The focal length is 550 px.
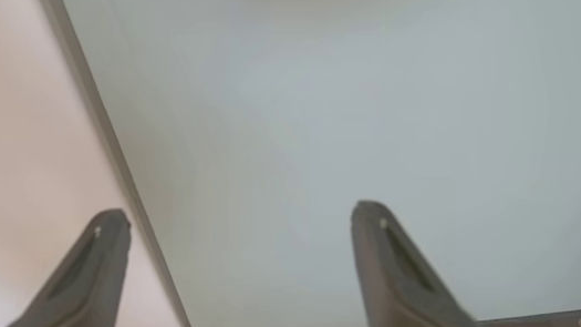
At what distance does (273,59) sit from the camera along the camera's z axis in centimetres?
33.4

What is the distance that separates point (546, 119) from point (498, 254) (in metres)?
0.138

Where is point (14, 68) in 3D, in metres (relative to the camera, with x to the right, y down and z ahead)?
(-0.169, -0.059, 0.321)

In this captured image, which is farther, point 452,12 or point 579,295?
point 579,295

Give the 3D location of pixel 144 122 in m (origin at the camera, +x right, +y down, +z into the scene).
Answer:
(-0.097, -0.027, 0.355)

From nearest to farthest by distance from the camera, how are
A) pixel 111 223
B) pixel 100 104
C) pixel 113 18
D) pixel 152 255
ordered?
pixel 111 223
pixel 113 18
pixel 100 104
pixel 152 255

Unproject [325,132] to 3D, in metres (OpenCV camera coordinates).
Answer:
(0.024, -0.021, 0.373)

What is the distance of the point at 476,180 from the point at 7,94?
0.331 metres

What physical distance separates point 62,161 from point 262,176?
14.2 cm

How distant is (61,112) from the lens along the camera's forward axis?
34.4 cm

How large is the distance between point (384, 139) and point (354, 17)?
9.5 cm

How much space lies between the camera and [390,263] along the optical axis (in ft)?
0.303

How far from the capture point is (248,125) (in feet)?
1.197

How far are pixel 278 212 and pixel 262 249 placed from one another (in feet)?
0.146

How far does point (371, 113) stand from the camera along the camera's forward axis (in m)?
0.366

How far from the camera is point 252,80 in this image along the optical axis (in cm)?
34.2

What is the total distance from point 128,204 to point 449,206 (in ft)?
0.801

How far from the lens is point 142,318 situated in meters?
0.501

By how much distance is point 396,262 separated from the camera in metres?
0.099

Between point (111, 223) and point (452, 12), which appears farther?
point (452, 12)

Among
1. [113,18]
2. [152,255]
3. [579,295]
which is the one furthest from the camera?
[579,295]

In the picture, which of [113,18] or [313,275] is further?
[313,275]

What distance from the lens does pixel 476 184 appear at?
1.368ft
